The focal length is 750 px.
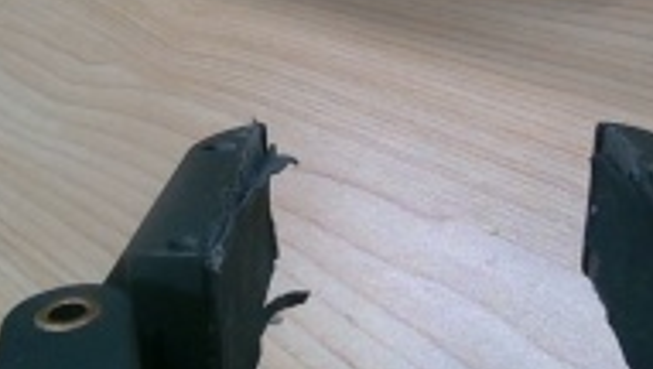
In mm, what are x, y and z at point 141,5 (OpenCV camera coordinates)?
(-72, -71, 294)

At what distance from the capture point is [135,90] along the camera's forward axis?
0.267m

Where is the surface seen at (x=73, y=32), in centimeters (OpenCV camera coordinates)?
(-10.2, -6.2, 30.3)

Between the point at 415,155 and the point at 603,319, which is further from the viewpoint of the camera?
the point at 415,155

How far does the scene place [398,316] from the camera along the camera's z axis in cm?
18.0

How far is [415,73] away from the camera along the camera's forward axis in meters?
0.218

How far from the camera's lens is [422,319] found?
0.177m

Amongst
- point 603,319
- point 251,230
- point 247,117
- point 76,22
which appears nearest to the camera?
point 251,230

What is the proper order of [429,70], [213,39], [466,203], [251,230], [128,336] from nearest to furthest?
[128,336] → [251,230] → [466,203] → [429,70] → [213,39]

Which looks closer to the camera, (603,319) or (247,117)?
(603,319)

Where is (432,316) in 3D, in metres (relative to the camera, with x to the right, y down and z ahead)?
(0.025, 0.031, 0.176)

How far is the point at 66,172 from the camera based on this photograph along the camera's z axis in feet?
0.846

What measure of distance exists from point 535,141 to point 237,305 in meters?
0.129

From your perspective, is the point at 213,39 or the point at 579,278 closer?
the point at 579,278

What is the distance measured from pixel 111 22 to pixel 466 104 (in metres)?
0.160

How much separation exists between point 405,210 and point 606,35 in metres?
0.074

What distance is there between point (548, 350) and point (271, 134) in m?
0.106

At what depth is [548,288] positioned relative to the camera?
16.8cm

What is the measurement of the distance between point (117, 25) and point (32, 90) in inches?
1.62

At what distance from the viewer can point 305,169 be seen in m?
0.216

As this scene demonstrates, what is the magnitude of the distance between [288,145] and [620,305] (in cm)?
14.2

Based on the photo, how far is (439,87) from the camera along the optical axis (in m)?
0.212

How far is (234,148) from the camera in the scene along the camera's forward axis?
9.7cm
